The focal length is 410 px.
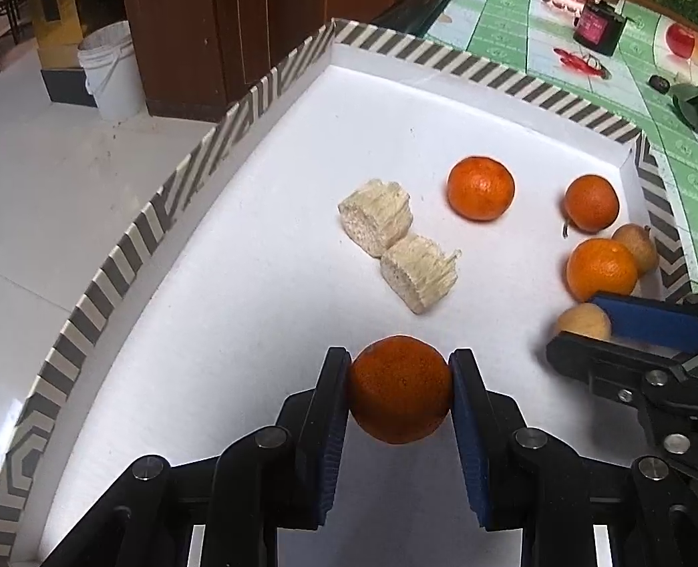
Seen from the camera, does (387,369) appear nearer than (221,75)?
Yes

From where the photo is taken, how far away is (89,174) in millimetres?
1290

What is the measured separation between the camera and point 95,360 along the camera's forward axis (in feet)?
0.400

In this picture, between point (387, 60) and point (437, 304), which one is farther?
point (387, 60)

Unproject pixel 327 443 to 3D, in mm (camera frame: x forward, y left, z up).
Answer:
(83, 5, -34)

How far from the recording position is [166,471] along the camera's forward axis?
71mm

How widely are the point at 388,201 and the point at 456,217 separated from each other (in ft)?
0.164

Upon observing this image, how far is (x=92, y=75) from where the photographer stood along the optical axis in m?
1.296

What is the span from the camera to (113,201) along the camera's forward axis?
47.92 inches

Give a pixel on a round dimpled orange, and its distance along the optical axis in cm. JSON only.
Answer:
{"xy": [400, 397], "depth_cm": 10.4}

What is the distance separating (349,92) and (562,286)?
17.1 cm

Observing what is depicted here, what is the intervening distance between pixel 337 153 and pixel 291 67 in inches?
2.20

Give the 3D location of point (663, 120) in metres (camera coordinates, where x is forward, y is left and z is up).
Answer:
(0.291, -0.302, 0.158)

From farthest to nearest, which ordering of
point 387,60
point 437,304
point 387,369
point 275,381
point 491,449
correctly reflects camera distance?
point 387,60 > point 437,304 > point 275,381 > point 387,369 > point 491,449

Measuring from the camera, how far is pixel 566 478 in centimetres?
6.2

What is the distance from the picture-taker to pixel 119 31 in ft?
4.162

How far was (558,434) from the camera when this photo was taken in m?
0.136

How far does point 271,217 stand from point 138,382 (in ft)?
0.297
